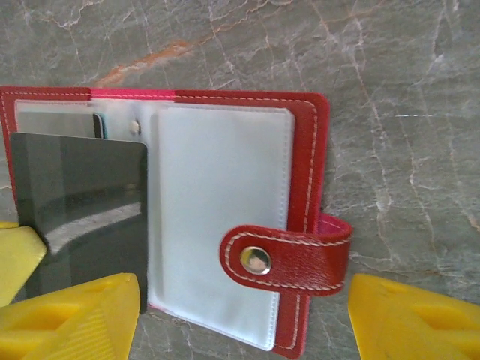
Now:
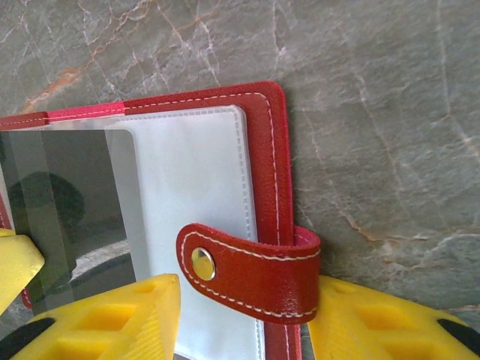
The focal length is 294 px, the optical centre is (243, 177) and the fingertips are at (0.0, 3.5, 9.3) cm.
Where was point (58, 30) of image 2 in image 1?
[176, 1]
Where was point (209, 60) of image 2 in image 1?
[355, 56]
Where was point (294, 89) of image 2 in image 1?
[442, 95]
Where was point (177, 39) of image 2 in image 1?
[323, 31]
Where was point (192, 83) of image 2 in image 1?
[330, 75]
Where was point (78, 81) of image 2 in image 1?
[188, 55]
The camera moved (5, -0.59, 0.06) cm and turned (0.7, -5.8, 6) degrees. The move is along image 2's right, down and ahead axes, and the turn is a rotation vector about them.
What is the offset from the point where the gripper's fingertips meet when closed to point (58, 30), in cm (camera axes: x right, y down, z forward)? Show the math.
Same point in image 1: (176, 1)
Lens distortion: small
Without the rotation = (176, 1) rotated by (-0.7, 5.8, -6) degrees = (190, 16)
Shift in x = 190 - 58 = 132 px
Pixels from centre = 190 - 243 = -53 px
Depth = (focal length * move right - pixels from centre * move ahead) / shift = (294 * 5 - (-53) * 0.06) / 132 = (1470 - (-3.18)) / 132 = 1473.18 / 132 = 11.2 cm
Right of the camera = (x - centre x) * depth / focal length = (58 - 243) * 11.2 / 294 = -7.0 cm
Down from the camera = (y - centre y) * depth / focal length = (30 - 177) * 11.2 / 294 = -5.6 cm
Offset = (right, down, depth) - fingertips = (-7.0, -5.6, 11.2) - (0.0, 3.5, 9.3) = (-7.0, -9.1, 1.9) cm
Would closing now pinch that exact spot? no
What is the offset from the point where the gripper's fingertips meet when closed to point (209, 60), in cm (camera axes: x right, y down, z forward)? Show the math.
Same point in image 1: (355, 56)
Lens distortion: small
Without the rotation = (355, 56) rotated by (-0.7, 5.8, -6) degrees = (376, 42)
Shift in x = 376 - 209 = 167 px
Pixels from centre = 376 - 243 = 133 px
Depth = (focal length * move right - pixels from centre * move ahead) / shift = (294 * 5 - 133 * 0.06) / 167 = (1470 - 7.98) / 167 = 1462.02 / 167 = 8.8 cm
Right of the camera = (x - centre x) * depth / focal length = (209 - 243) * 8.8 / 294 = -1.0 cm
Down from the camera = (y - centre y) * depth / focal length = (60 - 177) * 8.8 / 294 = -3.5 cm
Offset = (right, down, depth) - fingertips = (-1.0, -3.5, 8.8) - (0.0, 3.5, 9.3) = (-1.0, -7.0, -0.5) cm
Would closing now pinch that exact spot? no
